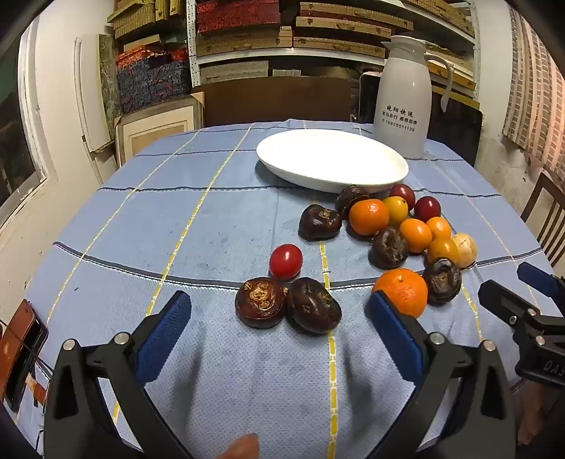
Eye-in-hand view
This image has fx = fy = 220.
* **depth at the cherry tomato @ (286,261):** 7.0 inches
